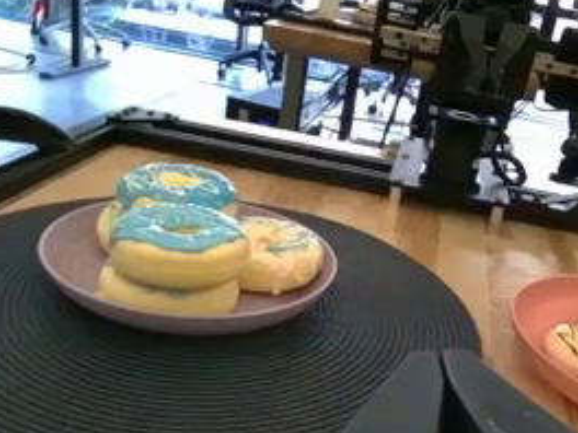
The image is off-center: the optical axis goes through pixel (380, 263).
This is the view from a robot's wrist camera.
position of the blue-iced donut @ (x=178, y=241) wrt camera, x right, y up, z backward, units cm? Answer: (-11.7, 1.4, -41.6)
